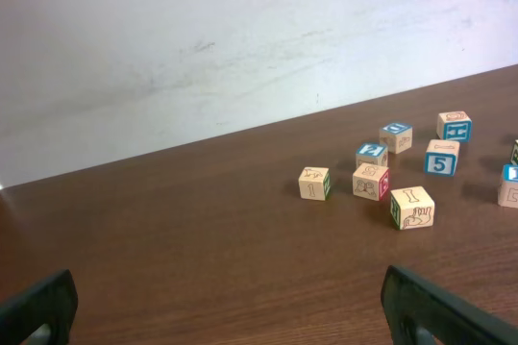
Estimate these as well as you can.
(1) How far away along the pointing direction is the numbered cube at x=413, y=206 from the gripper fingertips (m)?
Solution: 0.184 meters
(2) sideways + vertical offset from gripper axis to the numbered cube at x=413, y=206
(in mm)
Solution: 176 millimeters to the right, then 87 millimeters down
